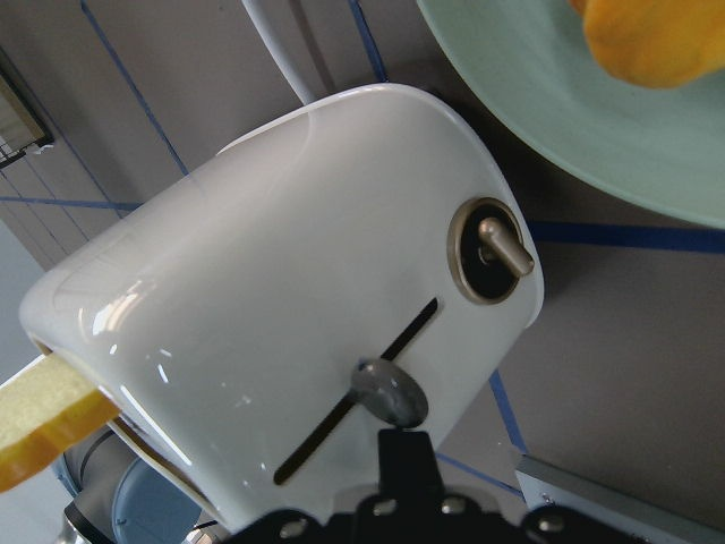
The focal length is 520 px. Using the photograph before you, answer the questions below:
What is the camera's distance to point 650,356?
227mm

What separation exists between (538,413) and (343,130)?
21.2cm

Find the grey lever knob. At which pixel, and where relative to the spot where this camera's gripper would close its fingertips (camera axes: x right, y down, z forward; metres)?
[387, 391], offset (-0.005, -0.023, -0.001)

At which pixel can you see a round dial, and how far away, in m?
(493, 252), 0.191 m

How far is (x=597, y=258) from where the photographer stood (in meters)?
0.213

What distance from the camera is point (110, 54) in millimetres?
377

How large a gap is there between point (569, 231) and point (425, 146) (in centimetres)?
7.2

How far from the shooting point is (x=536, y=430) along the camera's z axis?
323mm

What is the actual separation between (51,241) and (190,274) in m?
1.079

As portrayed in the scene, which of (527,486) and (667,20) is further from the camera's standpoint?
(527,486)

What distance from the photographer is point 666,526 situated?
28.5 centimetres

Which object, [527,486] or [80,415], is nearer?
[80,415]

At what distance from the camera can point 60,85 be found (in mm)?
479

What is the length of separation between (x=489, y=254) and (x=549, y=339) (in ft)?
0.308

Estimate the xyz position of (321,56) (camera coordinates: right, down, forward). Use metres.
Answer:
(-0.022, -0.098, 0.242)

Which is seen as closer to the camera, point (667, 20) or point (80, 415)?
point (667, 20)

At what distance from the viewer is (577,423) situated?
29.1 centimetres

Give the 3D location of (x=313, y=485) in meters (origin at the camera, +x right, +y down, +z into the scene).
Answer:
(-0.017, 0.065, 0.156)

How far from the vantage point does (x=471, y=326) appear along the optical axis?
192 millimetres
